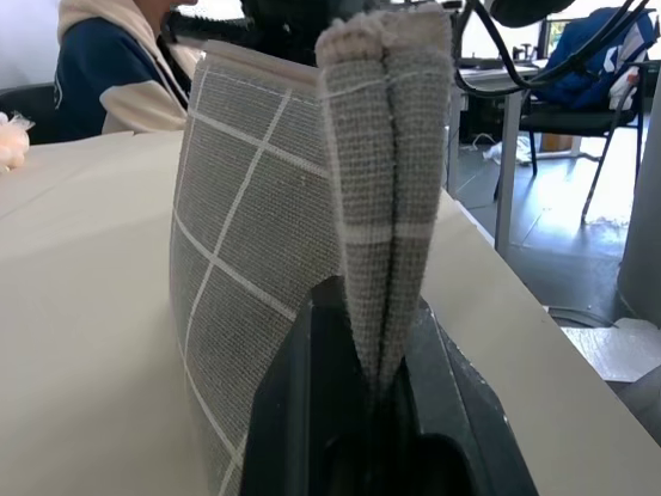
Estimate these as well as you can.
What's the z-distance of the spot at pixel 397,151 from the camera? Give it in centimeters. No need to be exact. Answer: 6 cm
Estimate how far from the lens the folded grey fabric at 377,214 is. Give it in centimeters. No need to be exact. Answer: 6 cm
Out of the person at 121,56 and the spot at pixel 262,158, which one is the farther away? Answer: the person at 121,56
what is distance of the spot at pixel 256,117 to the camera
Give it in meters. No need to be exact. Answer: 0.13 m
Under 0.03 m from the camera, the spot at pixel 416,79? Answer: no
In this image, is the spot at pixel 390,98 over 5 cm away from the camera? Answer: yes
